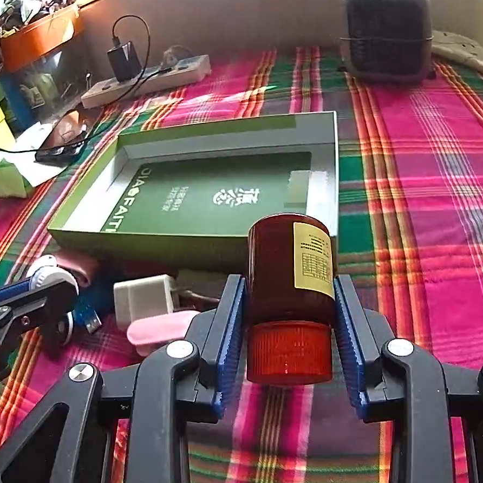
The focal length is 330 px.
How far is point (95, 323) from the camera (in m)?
0.20
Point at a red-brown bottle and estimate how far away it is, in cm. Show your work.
Position in the image: (292, 306)
Endpoints: (247, 299), (333, 299)
Size in pixels = 333 - 247 = 86 px
True size ~ 2.7 cm
Distance = focal length * true size / size in pixels = 330 * 2.7 / 86 = 10.4 cm
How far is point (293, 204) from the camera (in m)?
0.27
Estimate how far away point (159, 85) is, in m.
0.52
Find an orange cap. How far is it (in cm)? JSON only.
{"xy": [288, 352], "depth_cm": 9.0}
